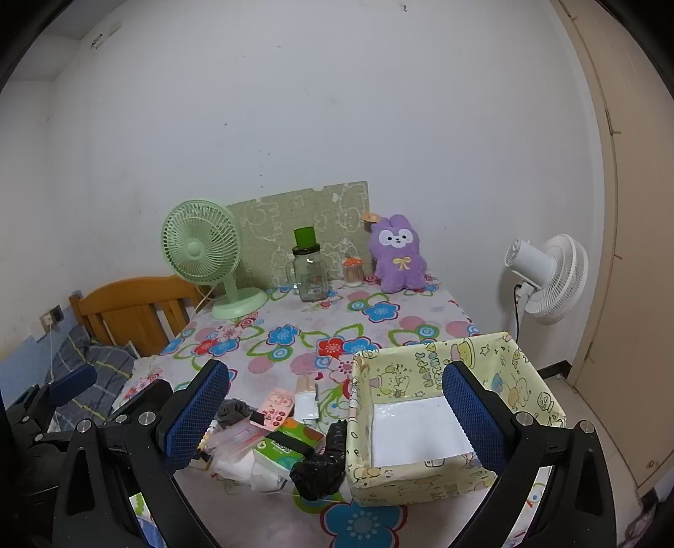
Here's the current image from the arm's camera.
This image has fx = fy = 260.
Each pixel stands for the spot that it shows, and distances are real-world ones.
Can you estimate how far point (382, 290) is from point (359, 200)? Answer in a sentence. The direct distance between point (359, 200) and point (382, 290) works out to 26.9cm.
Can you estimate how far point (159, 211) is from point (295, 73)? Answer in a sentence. The direct distance between point (295, 73) and point (159, 211) works out to 62.7cm.
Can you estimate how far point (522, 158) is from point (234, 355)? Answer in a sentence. The direct distance between point (234, 355) and point (522, 158) works out to 101.5cm.
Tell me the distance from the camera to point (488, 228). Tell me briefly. The depth at point (488, 228) is 72.0cm.
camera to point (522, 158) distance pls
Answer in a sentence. From the look of it, point (522, 158) is 61.5cm from the camera.
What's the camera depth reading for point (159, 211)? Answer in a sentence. The distance between the camera and point (159, 211) comes out to 71.5cm.
